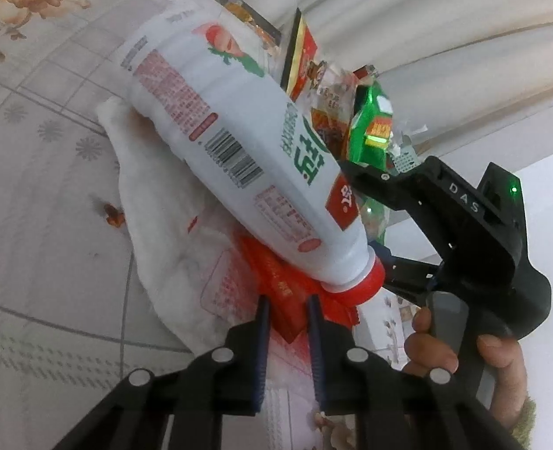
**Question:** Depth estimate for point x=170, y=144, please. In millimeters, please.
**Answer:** 118 mm or so.

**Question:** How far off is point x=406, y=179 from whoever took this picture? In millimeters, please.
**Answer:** Maybe 152 mm.

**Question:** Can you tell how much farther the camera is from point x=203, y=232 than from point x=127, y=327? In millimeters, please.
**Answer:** It's 47 mm farther away.

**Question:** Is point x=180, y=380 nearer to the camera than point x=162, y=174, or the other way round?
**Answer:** Going with point x=180, y=380.

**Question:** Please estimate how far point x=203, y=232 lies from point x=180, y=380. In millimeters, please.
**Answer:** ~87 mm

